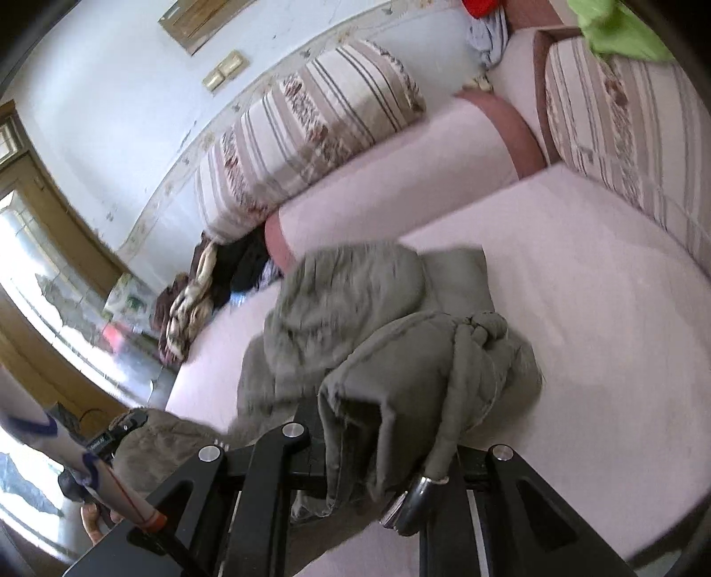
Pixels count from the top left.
**Camera-wise, the point at (317, 81) or the point at (243, 309), which is closer? Reply in plain English.**
The closer one is the point at (317, 81).

**How far is the point at (133, 335) away from the point at (523, 251)? Reply in plain English.**
About 1.533 meters apart.

**Distance of the point at (328, 198) from the lens? Reply in plain English.**
I'd say 0.669 meters.

